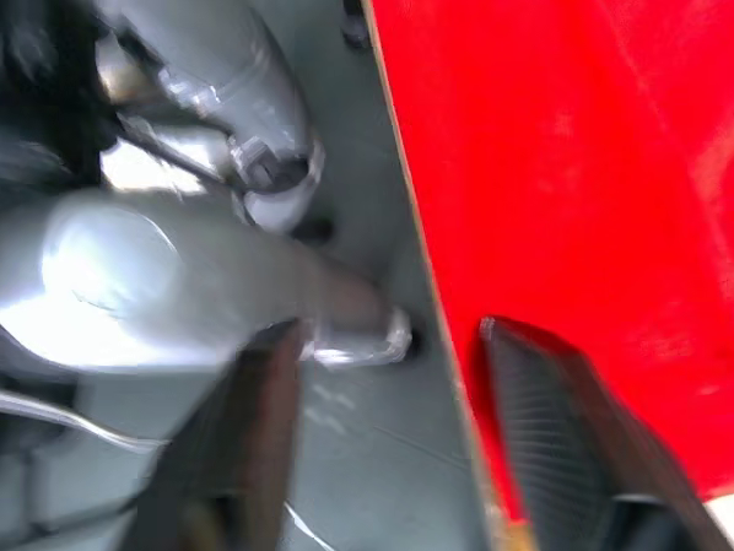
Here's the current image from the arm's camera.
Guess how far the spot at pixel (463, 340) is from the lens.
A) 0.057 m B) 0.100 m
B) 0.100 m
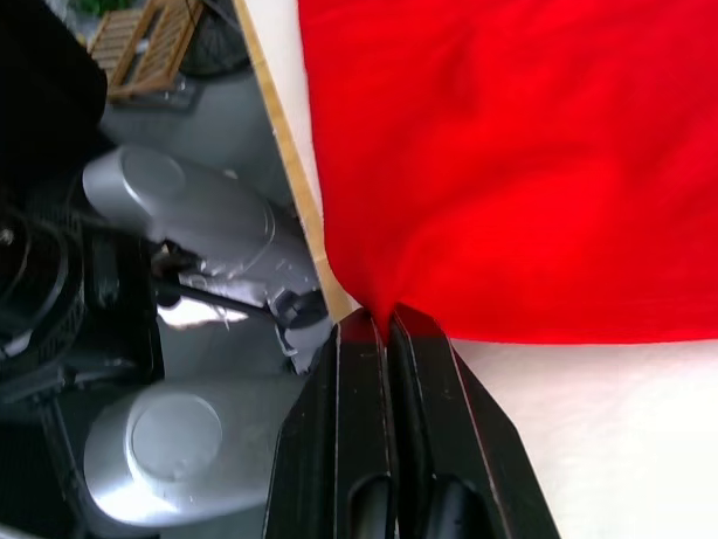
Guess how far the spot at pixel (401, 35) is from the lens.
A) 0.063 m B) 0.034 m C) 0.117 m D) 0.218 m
D) 0.218 m
